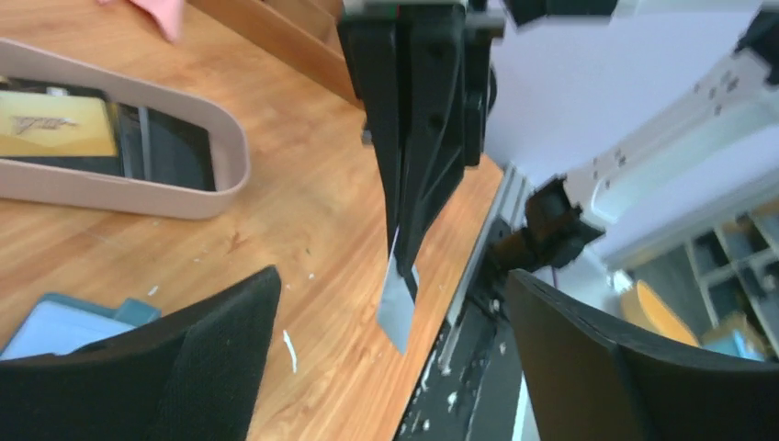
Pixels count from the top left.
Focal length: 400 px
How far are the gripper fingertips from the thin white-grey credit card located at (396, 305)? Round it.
approx. 7 centimetres
